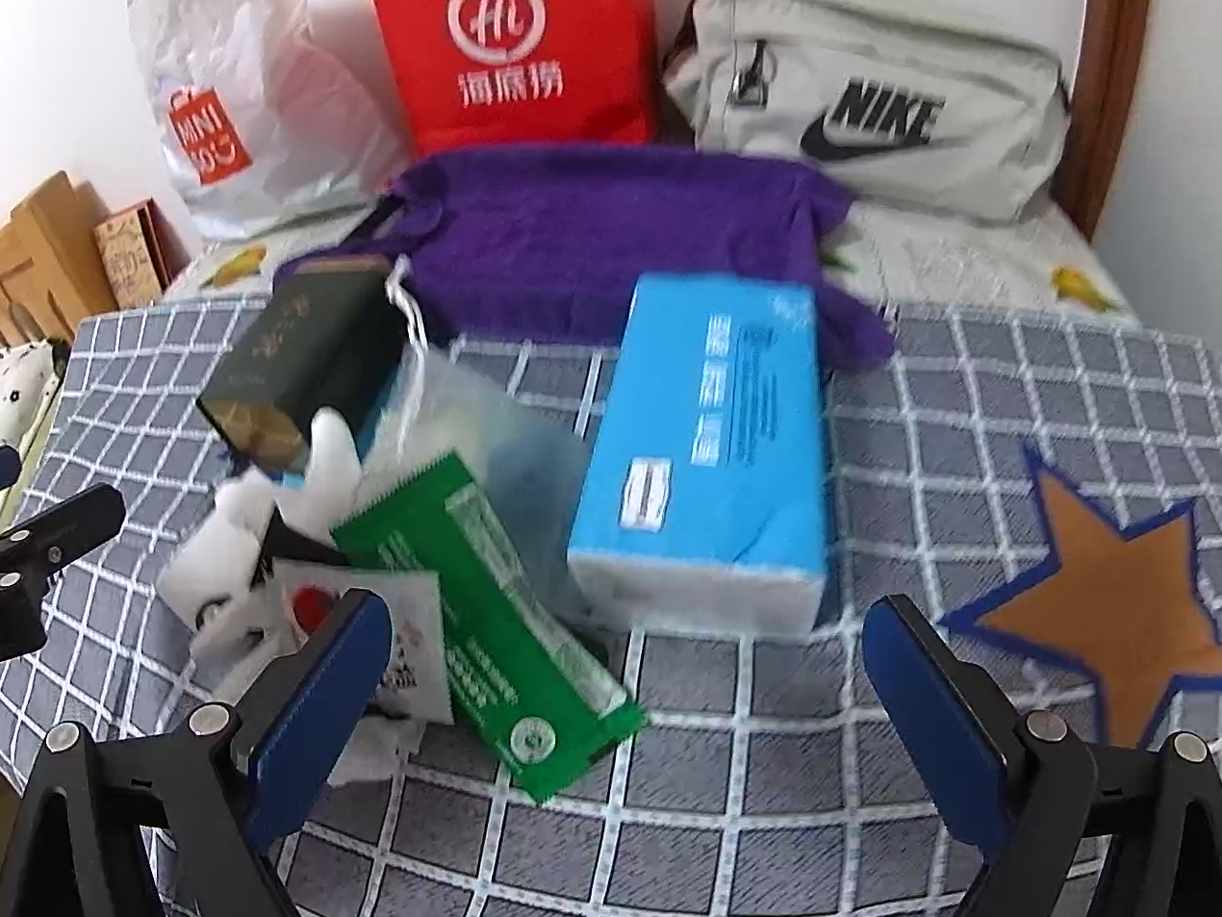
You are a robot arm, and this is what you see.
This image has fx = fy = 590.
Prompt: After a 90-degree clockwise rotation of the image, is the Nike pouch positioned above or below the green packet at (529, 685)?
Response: below

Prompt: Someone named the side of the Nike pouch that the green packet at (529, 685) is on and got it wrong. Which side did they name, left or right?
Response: right

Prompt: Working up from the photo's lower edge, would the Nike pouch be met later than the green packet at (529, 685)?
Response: yes

